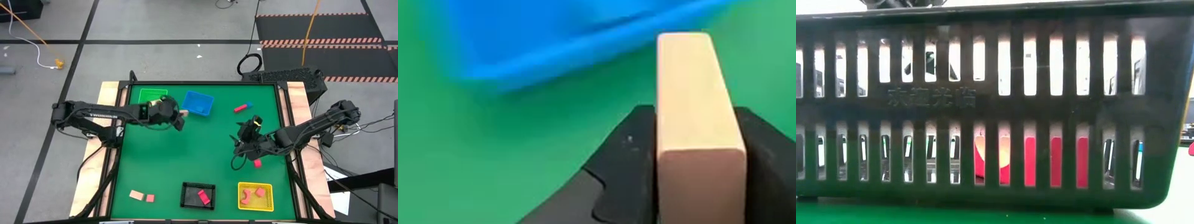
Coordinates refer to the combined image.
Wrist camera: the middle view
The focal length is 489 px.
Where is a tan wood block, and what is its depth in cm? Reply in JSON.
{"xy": [697, 145], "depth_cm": 8.1}
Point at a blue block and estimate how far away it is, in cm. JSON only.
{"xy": [607, 2], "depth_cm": 28.0}
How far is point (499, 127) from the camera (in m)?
0.246
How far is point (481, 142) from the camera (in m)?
0.241
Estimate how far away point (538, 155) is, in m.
0.244
